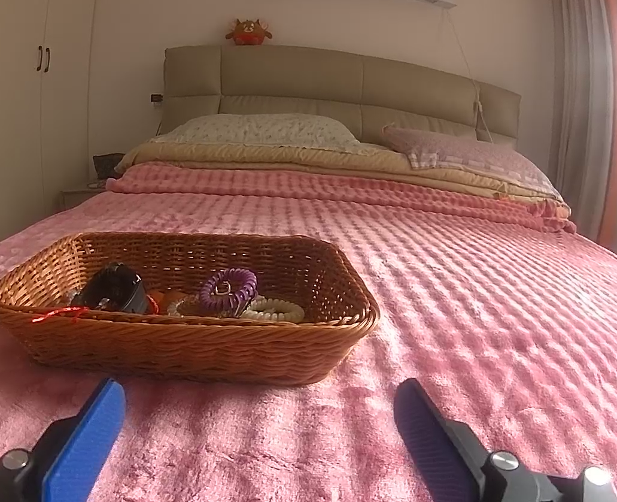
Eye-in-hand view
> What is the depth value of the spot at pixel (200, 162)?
approx. 1.14 metres
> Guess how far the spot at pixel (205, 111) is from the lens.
approx. 1.62 metres
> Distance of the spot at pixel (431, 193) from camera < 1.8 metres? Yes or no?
yes
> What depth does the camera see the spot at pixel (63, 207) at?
approx. 1.53 metres
